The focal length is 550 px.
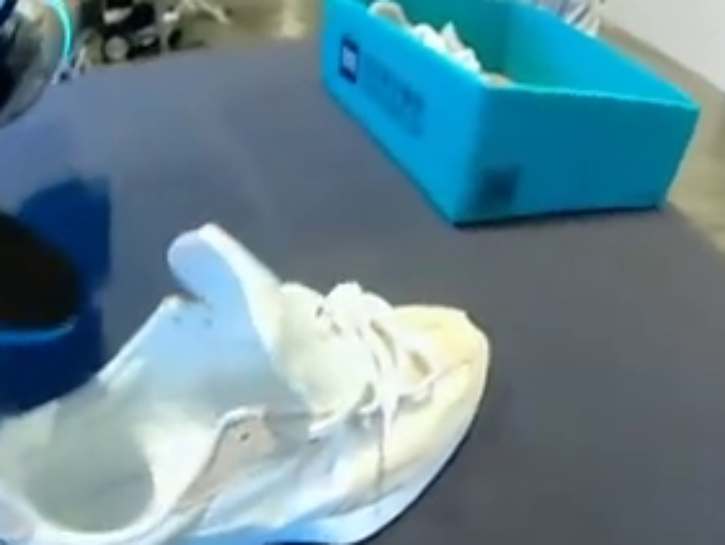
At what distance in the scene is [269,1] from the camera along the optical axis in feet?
13.721

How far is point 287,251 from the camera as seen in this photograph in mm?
442

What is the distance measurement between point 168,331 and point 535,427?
0.239m

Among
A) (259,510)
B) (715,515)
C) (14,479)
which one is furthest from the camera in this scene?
(715,515)

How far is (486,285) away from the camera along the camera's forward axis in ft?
1.424

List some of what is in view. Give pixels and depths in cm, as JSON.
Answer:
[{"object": "shoe", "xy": [233, 435], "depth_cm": 18.8}]

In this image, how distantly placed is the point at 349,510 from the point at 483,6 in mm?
731

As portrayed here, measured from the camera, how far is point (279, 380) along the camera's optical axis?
20.3cm

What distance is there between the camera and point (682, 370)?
0.394 meters

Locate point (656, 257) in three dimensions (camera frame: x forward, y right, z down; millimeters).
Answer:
(508, 302, -34)

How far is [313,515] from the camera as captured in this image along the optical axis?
9.44 inches

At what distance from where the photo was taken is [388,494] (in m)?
0.263

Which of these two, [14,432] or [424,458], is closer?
[14,432]

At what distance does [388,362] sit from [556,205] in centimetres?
33.6

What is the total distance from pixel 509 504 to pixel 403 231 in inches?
10.14

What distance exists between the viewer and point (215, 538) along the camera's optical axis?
0.204 metres

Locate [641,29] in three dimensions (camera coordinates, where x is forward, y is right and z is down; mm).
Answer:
(4975, 2974, -2844)

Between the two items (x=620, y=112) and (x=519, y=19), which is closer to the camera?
(x=620, y=112)
